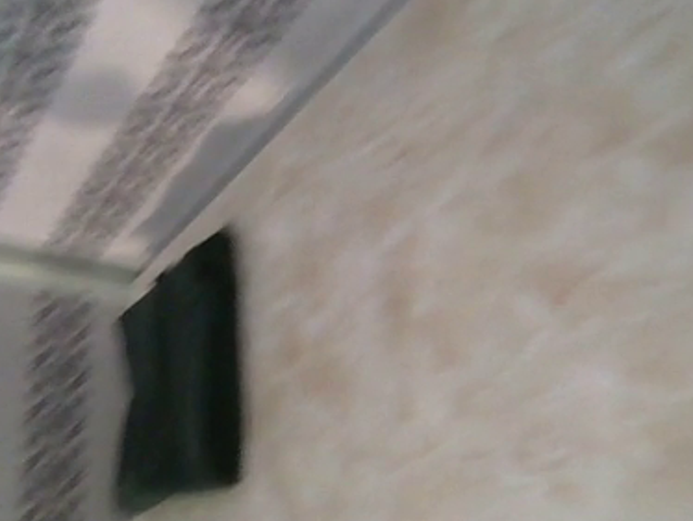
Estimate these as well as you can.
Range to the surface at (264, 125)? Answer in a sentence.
The depth of the surface at (264, 125) is 68.6 centimeters.
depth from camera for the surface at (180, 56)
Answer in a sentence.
The scene depth at the surface at (180, 56) is 61.3 centimeters.
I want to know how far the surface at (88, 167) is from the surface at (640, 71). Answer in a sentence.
Measured point to point, the surface at (88, 167) and the surface at (640, 71) are 56.3 centimeters apart.
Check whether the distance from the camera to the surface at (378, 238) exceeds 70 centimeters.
no
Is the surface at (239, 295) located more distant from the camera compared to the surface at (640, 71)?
yes
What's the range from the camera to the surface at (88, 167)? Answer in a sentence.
The distance between the camera and the surface at (88, 167) comes out to 74.4 centimeters.
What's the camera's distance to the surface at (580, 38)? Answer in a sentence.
The distance from the camera to the surface at (580, 38) is 38.4 centimeters.
